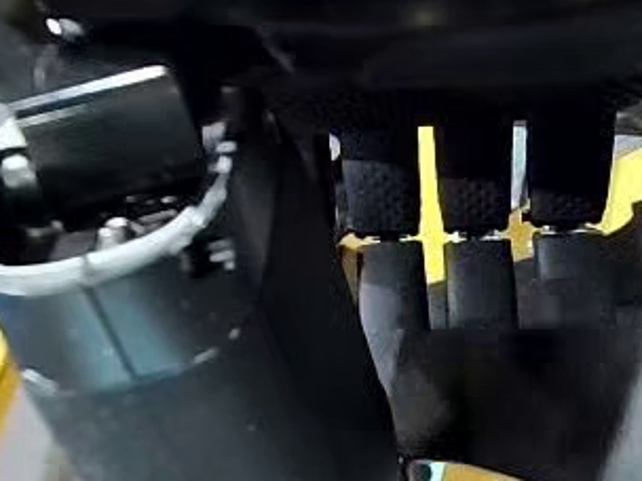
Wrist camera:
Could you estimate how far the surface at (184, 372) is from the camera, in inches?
2.5 in
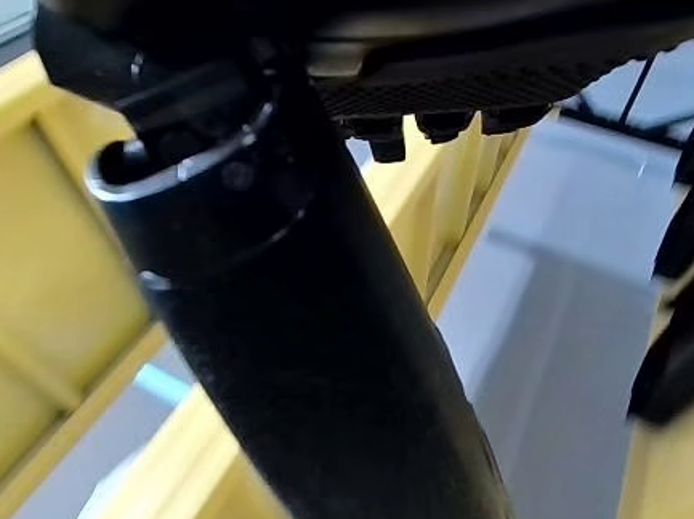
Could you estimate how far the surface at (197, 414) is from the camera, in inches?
12.6 in
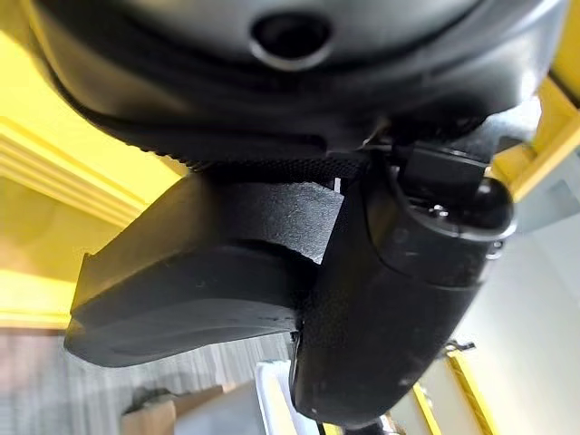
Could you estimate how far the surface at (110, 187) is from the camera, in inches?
13.2 in
